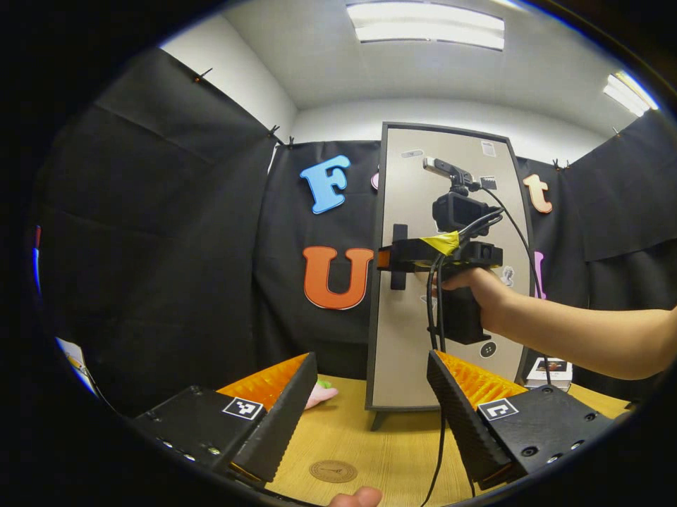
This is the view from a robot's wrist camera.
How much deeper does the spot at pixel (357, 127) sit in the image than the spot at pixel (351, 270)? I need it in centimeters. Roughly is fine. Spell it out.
Sixty-nine centimetres.
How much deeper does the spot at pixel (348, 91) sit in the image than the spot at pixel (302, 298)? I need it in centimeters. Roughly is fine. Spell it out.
Sixty-nine centimetres.
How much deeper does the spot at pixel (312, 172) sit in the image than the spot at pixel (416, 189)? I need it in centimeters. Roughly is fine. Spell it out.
Sixty centimetres.
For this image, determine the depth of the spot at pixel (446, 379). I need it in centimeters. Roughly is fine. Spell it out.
Ten centimetres.
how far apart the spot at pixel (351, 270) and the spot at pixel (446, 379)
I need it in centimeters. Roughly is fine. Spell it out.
Eighty-one centimetres.
